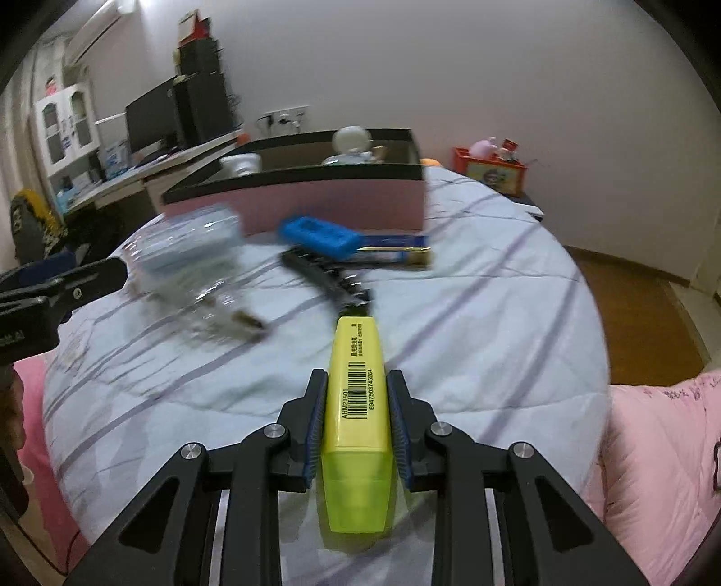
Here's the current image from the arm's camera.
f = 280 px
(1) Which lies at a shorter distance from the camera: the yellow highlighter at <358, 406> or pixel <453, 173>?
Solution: Should be the yellow highlighter at <358, 406>.
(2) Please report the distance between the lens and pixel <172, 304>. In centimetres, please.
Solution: It's 17.7 cm away.
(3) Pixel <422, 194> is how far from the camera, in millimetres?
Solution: Approximately 209 mm.
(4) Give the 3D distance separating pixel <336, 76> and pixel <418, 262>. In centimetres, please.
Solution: Roughly 135.4 cm in a straight line.
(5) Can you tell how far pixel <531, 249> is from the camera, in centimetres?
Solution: Roughly 19.9 cm from the viewpoint.
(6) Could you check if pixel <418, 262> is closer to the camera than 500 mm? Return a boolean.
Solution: true
